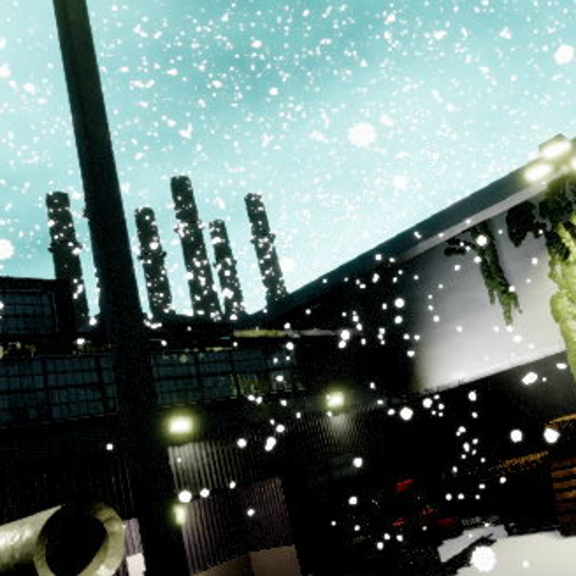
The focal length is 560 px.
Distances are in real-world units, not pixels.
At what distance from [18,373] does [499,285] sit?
14.4 m

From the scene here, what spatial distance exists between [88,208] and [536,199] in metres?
17.1

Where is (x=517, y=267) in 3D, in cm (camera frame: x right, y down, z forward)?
(792, -68, 1844)

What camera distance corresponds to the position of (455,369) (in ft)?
65.5

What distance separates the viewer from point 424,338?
21017 millimetres

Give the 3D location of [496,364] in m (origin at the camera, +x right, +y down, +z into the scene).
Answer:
(7.34, 2.71, 18.81)

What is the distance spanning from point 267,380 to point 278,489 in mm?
3205

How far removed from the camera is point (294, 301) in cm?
2478

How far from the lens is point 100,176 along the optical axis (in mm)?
4206

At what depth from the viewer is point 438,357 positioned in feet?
67.3

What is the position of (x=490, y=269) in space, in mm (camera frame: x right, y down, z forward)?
(7220, -635, 19100)

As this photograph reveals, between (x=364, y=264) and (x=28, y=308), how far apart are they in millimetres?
11506

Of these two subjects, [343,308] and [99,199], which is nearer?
[99,199]

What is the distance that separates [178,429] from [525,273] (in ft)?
39.7

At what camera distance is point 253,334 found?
17.3 meters

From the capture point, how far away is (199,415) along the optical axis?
49.7 feet

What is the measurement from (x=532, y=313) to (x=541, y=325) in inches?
20.2

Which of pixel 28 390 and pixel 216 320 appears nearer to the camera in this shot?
pixel 28 390

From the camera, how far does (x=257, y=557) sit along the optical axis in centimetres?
1655

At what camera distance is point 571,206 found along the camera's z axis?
16.7m

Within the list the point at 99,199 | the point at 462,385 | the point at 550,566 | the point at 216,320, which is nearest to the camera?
the point at 99,199

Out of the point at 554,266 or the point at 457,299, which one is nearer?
the point at 554,266

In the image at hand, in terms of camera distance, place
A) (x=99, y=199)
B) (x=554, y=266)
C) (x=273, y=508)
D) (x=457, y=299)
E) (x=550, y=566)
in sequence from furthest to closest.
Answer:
(x=457, y=299) → (x=554, y=266) → (x=273, y=508) → (x=550, y=566) → (x=99, y=199)
